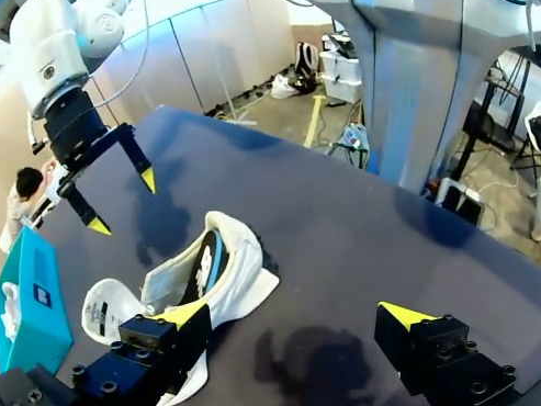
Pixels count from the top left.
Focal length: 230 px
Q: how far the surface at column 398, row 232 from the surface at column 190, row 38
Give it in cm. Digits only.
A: 222.2
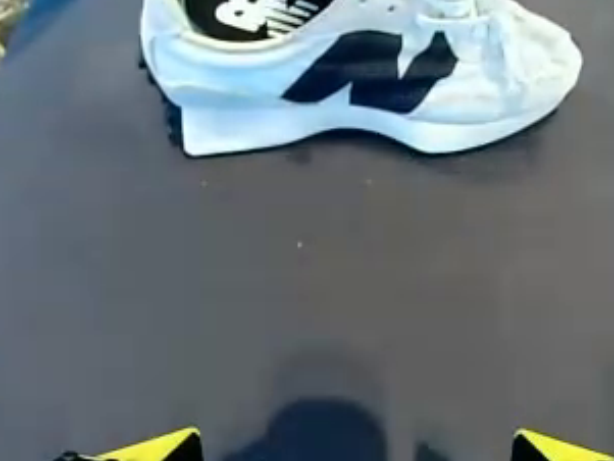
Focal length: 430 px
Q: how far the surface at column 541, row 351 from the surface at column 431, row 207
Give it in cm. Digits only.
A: 11.3
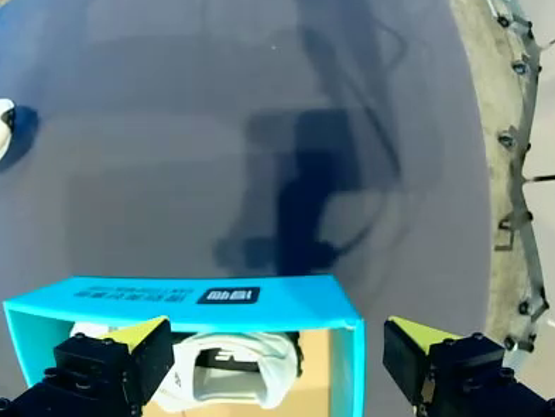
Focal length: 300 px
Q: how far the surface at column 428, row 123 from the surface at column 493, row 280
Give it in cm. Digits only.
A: 117.9
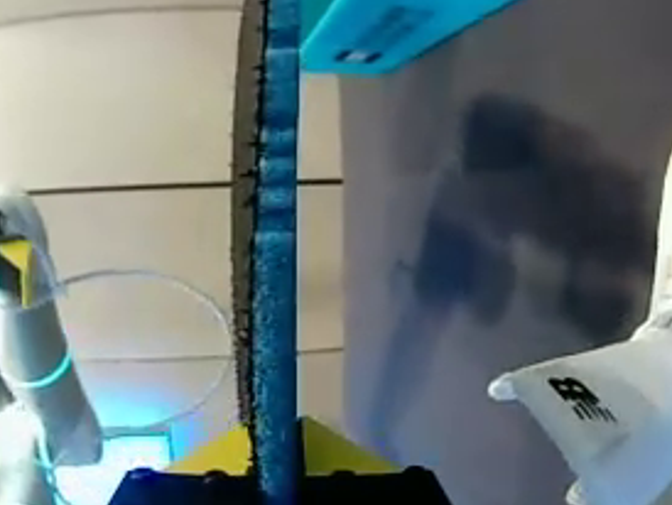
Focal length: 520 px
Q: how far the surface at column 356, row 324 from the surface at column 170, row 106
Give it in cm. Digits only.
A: 109.4
